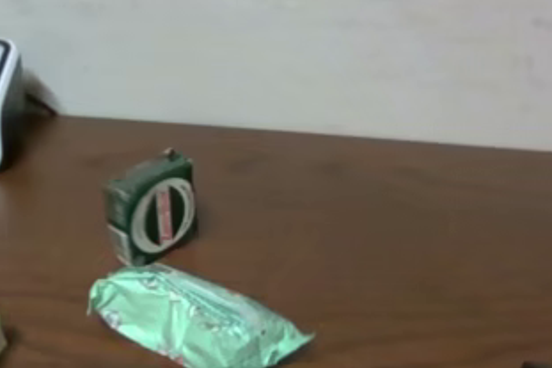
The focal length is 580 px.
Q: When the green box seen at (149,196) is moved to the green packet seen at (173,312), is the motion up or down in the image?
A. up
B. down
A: B
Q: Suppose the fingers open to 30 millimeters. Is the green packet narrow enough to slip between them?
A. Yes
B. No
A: B
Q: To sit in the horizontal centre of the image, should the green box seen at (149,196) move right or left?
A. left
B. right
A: B
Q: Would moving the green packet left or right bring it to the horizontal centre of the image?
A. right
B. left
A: A
